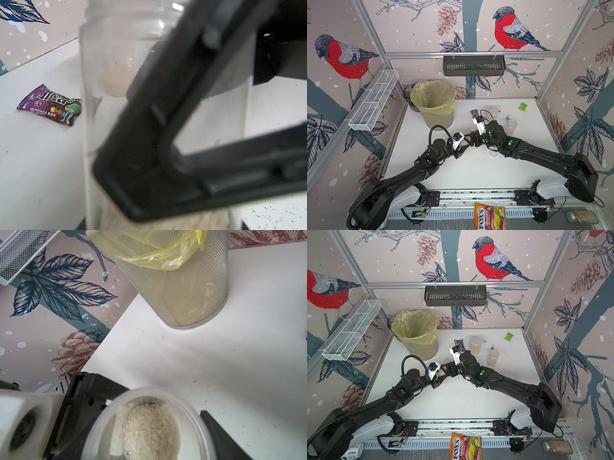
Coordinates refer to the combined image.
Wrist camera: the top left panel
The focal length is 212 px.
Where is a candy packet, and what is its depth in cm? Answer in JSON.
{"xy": [50, 105], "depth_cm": 36.4}
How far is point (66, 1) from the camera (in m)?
0.584
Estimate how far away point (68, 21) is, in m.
0.605
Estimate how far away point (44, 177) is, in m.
0.288
